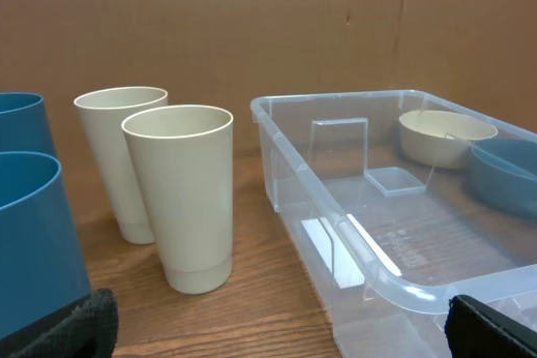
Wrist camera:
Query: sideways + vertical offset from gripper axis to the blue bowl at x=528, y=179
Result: 0.267 metres right / 0.081 metres down
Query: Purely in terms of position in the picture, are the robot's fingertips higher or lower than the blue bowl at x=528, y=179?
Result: Lower
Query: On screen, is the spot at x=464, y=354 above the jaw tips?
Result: Nope
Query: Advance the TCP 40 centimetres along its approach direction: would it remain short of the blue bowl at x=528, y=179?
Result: Nope
